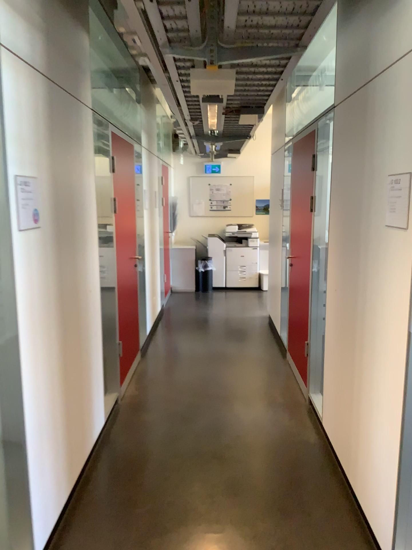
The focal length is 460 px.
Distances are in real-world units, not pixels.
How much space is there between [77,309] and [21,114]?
116 cm

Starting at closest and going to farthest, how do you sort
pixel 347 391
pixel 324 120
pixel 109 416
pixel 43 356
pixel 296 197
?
pixel 43 356 → pixel 347 391 → pixel 324 120 → pixel 109 416 → pixel 296 197

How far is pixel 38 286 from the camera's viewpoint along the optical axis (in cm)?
198

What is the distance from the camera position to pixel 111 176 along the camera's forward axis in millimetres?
3424

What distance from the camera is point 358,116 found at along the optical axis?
2.32 m

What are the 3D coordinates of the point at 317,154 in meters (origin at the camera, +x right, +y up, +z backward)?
(0.80, 0.81, -3.26)

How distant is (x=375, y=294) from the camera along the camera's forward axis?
2098 mm

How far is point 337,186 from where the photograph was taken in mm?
2717

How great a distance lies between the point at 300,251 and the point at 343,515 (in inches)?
75.8

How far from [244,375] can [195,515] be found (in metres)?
1.89

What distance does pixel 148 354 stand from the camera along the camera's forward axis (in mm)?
4777

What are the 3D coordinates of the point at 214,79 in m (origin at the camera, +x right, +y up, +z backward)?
(0.06, 1.10, -2.67)

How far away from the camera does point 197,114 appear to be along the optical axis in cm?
378

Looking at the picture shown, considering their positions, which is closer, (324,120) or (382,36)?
(382,36)

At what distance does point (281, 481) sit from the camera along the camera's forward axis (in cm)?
262

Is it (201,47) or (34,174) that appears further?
(201,47)

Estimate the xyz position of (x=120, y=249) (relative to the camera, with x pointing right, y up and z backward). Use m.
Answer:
(-0.65, 0.15, -3.50)

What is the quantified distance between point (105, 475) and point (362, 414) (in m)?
1.51

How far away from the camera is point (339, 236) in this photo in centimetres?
271

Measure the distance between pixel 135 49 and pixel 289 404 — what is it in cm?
271

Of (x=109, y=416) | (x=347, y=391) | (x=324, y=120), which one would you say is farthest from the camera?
(x=109, y=416)

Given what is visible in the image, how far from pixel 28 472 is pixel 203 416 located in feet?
5.56

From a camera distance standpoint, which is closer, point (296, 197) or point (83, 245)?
point (83, 245)
